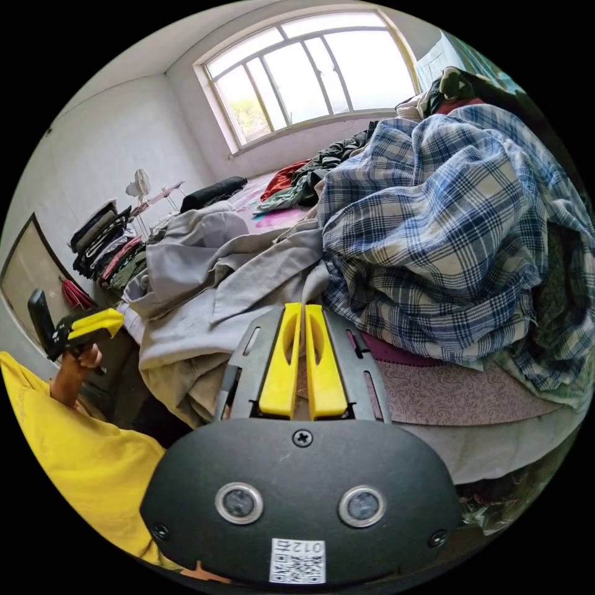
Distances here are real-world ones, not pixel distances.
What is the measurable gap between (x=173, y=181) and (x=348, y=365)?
105.62 inches

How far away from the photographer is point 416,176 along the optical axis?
0.402 ft

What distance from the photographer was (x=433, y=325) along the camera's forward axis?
0.09 meters

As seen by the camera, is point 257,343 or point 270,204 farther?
point 270,204

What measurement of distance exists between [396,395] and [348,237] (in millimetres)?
138

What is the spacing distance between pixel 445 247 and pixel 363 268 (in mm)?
92

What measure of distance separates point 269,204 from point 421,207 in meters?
0.49

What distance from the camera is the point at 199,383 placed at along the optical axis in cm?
17.2

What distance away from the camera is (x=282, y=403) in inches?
2.32

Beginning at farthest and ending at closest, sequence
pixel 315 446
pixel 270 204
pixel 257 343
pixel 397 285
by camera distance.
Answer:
pixel 270 204 > pixel 397 285 > pixel 257 343 > pixel 315 446

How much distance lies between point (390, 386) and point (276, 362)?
0.349ft

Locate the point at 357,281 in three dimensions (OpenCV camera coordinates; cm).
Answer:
(6.0, -2.2, 17.0)

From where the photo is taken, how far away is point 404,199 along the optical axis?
0.382 ft

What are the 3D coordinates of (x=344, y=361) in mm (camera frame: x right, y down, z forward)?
(21, 26, 75)

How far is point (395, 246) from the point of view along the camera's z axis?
0.10m

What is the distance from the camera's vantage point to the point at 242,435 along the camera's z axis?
4.3 cm

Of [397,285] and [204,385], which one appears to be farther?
[204,385]

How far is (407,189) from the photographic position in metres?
0.12

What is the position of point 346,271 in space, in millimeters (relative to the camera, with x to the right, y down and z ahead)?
(49, -32, 174)

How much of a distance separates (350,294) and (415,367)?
0.09m

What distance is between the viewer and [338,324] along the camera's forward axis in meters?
0.10

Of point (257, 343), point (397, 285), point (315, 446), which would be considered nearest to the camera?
point (315, 446)

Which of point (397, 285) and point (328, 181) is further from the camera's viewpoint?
point (328, 181)
